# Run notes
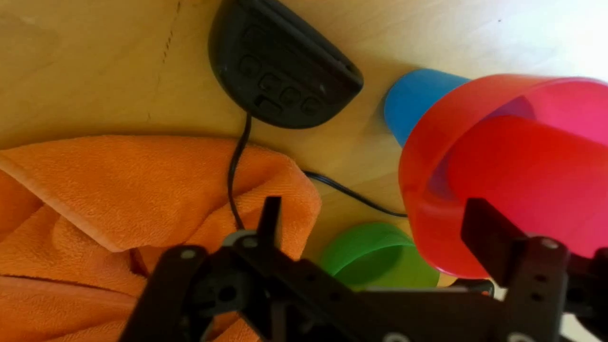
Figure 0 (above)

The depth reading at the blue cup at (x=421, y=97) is 230mm.
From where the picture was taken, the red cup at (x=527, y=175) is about 155mm away.
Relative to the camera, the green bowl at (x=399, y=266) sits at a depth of 382mm.
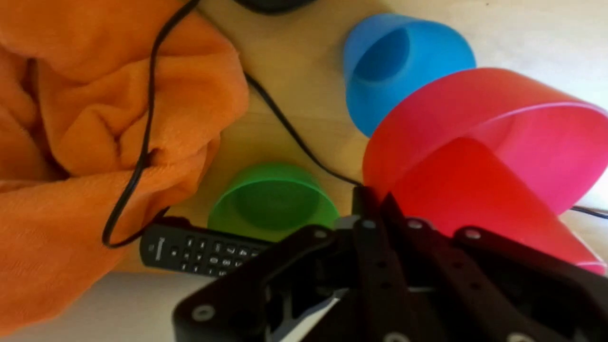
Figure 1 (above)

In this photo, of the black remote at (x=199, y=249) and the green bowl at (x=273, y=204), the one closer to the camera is the black remote.
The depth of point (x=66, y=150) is 235mm.
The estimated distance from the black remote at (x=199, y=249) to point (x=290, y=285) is 203mm.
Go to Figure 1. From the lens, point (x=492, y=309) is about 78mm away.
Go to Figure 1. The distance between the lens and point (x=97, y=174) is 221mm.
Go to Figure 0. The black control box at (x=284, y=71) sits 208mm from the camera.
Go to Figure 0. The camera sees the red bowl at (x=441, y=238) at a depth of 201mm.
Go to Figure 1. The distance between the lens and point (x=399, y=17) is 237mm.
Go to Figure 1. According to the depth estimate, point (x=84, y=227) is 227mm from the camera.
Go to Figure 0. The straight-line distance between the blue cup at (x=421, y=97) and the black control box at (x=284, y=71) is 92mm.
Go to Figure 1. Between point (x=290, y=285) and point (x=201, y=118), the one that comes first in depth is point (x=290, y=285).
